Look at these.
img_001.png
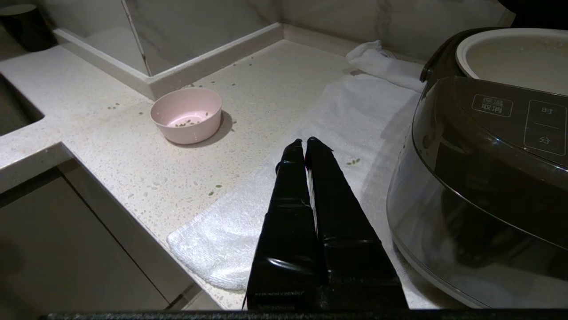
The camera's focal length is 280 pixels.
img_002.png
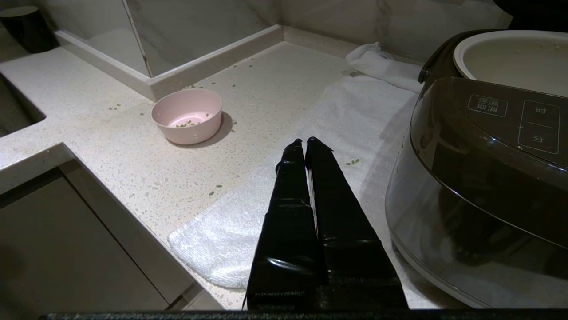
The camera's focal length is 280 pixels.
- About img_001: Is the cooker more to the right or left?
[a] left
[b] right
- b
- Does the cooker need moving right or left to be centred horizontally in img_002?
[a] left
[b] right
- a
